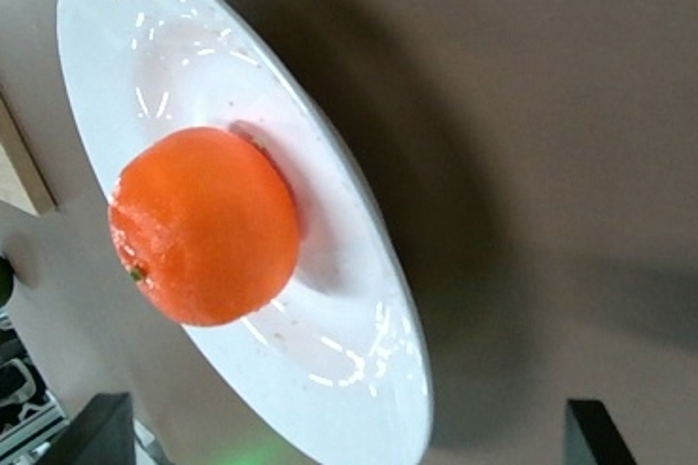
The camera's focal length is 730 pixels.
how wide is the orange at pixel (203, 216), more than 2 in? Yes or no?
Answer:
yes
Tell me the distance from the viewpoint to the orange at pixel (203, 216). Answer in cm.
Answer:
around 25.3 cm
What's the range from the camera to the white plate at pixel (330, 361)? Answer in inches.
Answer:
around 12.2 in
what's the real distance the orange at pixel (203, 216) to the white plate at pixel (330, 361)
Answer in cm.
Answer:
around 9.6 cm
